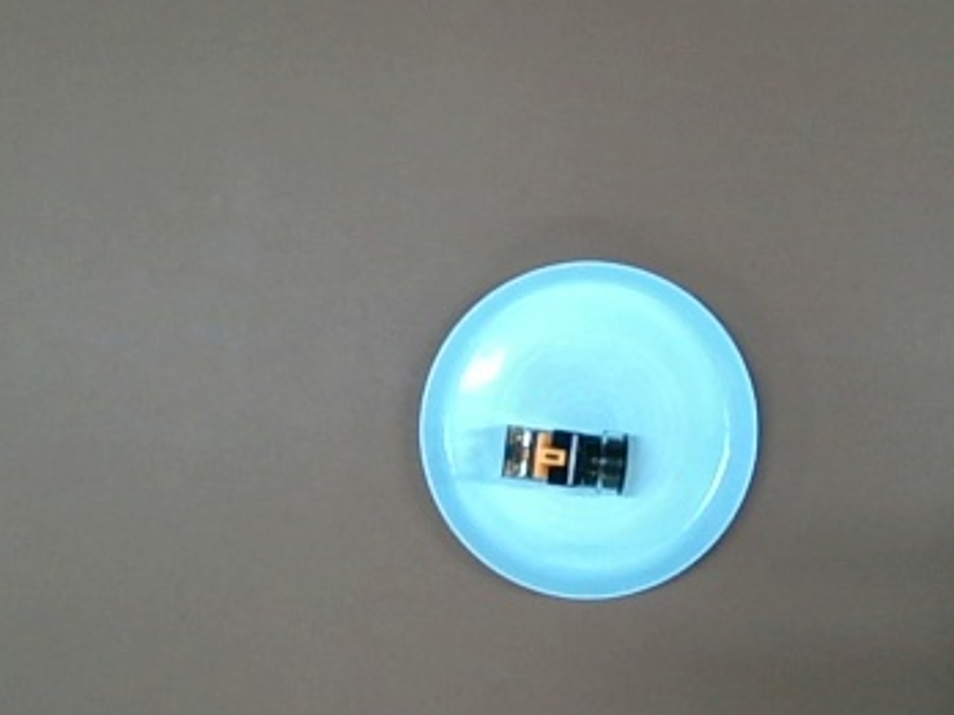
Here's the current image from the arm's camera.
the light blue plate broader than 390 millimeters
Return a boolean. false
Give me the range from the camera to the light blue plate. about 601 millimeters
